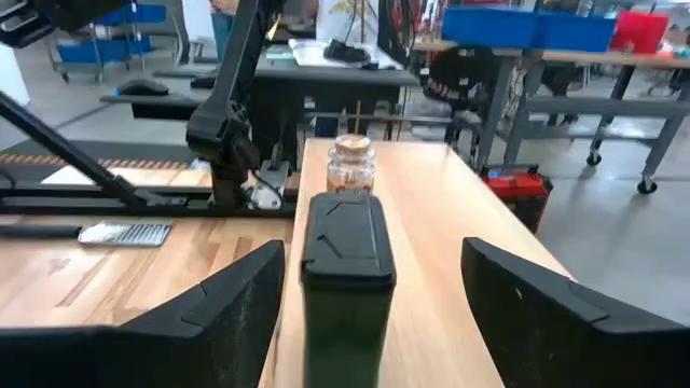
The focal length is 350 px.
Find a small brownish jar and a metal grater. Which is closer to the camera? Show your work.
Small brownish jar: pixel (350, 155), depth ~ 28.5 cm
Metal grater: pixel (109, 233), depth ~ 49.9 cm
Compare the depths: 28.5 < 49.9
Closer: small brownish jar
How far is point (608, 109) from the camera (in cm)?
257.6
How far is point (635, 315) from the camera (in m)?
0.062
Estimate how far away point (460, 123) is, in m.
2.693
